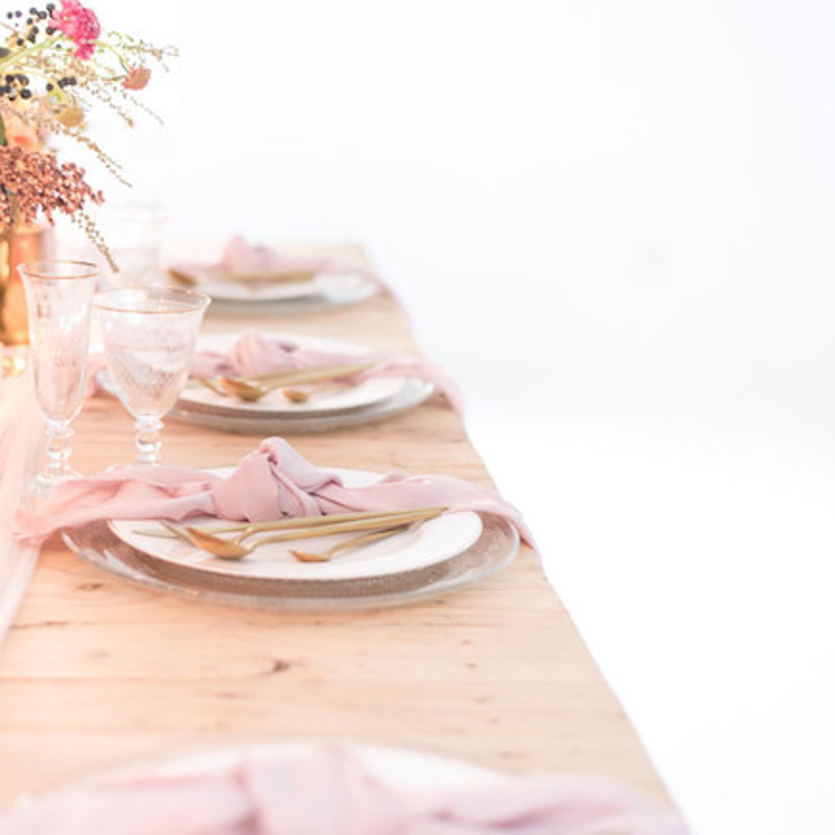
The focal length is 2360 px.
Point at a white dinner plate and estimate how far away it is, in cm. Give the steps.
Pixel: (314, 572)
Opposite edges: (114, 533), (476, 537)
Apparent size = sqrt((476 - 114)^2 + (537 - 533)^2) = 362 px
Real size ≈ 24.8 cm
Depth = focal length * real size / apparent size = 2360 * 24.8 / 362 = 161.7 cm
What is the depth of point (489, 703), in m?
1.45
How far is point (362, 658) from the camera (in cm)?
149.8
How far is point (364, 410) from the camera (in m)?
2.10
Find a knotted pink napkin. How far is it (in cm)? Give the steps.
Pixel: (249, 493)
Opposite edges: (18, 512), (510, 505)
Apparent size = sqrt((510 - 18)^2 + (512 - 505)^2) = 492 px
Real size ≈ 35.5 cm
Depth = focal length * real size / apparent size = 2360 * 35.5 / 492 = 170.3 cm
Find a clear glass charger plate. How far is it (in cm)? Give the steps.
Pixel: (297, 591)
Opposite edges: (66, 541), (501, 568)
Apparent size = sqrt((501 - 66)^2 + (568 - 541)^2) = 436 px
Real size ≈ 29.6 cm
Depth = focal length * real size / apparent size = 2360 * 29.6 / 436 = 160.2 cm
